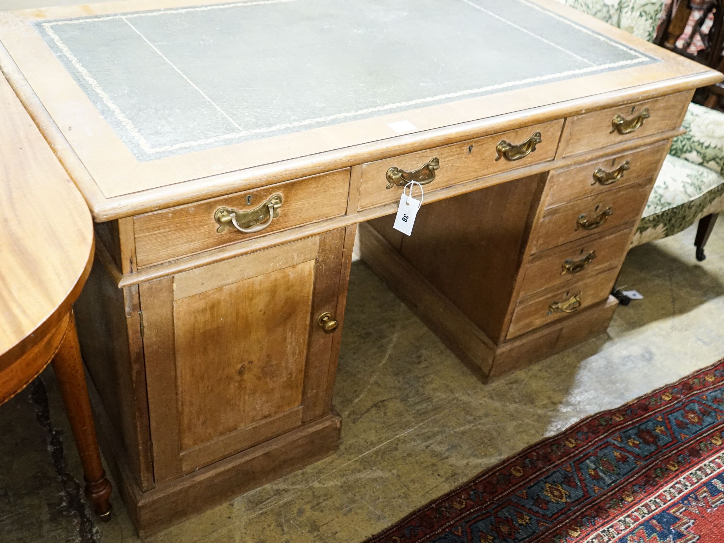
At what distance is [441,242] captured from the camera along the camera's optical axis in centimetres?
213

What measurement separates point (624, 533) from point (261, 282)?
1.11 metres

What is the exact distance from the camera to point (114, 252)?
45.8 inches

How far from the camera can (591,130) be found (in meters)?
1.67

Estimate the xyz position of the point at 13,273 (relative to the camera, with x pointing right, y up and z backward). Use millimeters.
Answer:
(-442, -2, -865)

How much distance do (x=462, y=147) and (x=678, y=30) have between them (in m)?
2.39

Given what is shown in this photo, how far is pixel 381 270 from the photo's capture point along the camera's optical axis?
248 centimetres

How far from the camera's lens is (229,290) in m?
1.33

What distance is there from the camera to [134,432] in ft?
4.71

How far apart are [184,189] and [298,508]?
0.94 meters

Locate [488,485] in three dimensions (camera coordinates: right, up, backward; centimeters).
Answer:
(33, -55, -181)

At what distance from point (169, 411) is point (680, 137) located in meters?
2.00

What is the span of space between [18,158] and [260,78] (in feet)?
1.76

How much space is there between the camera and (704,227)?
267 centimetres

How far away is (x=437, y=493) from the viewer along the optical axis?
1.78 metres

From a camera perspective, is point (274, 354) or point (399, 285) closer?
point (274, 354)

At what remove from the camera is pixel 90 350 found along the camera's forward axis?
65.7 inches

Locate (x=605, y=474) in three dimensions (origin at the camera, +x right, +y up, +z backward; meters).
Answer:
(0.65, -0.54, -1.89)

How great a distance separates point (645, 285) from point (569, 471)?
3.36ft

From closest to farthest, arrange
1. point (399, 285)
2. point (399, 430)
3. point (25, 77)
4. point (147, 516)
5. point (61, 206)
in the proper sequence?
point (61, 206) → point (25, 77) → point (147, 516) → point (399, 430) → point (399, 285)

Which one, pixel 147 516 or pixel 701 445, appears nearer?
pixel 147 516

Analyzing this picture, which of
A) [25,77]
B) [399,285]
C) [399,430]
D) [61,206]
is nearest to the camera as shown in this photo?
[61,206]

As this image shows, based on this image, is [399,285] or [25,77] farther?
[399,285]
